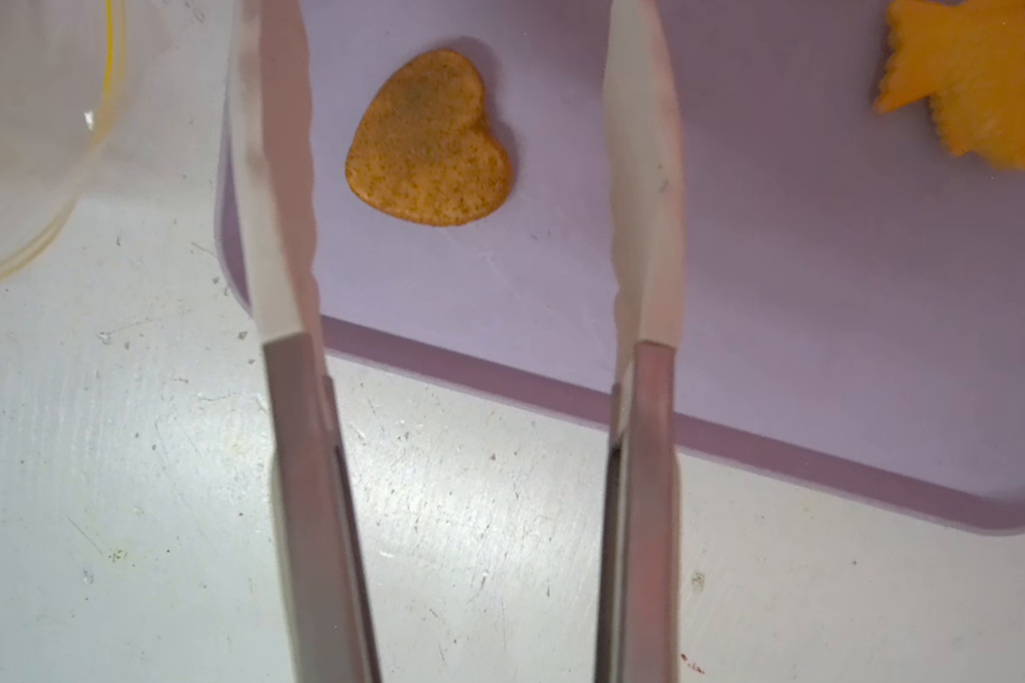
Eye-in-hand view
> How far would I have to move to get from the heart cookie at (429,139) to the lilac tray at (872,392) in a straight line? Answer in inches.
6.9 inches
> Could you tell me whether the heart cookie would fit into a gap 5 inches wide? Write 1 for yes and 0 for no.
1
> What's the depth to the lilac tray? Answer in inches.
8.2 inches
